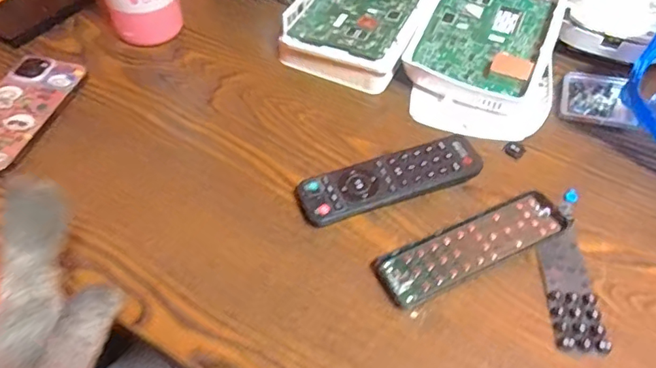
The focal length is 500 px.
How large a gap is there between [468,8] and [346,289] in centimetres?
33.9

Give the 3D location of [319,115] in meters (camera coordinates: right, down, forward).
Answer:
(-0.009, -0.066, 0.480)

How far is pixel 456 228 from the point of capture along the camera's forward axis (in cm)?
39.0

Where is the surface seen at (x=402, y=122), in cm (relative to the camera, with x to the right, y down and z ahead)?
(7.1, -5.9, 47.8)

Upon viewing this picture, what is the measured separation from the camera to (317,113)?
1.580 feet

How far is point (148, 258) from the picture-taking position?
0.385 m

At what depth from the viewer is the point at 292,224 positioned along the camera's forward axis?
1.332ft

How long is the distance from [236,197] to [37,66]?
0.250 m

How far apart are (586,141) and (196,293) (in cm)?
37.6

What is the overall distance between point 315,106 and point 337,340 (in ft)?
0.761

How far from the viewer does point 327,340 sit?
13.75 inches

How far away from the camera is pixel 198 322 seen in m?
0.353

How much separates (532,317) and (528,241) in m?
0.057

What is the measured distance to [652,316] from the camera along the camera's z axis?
0.367 m

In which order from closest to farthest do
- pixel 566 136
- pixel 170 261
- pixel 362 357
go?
pixel 362 357 < pixel 170 261 < pixel 566 136

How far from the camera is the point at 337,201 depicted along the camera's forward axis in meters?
0.397

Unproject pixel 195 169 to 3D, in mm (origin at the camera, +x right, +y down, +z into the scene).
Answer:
(-119, -13, 445)

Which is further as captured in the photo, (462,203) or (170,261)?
(462,203)

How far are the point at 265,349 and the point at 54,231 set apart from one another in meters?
0.155

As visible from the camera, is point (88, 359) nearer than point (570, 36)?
Yes

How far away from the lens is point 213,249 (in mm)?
394

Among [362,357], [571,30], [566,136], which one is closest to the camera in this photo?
[362,357]

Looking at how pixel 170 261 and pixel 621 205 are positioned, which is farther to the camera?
pixel 621 205
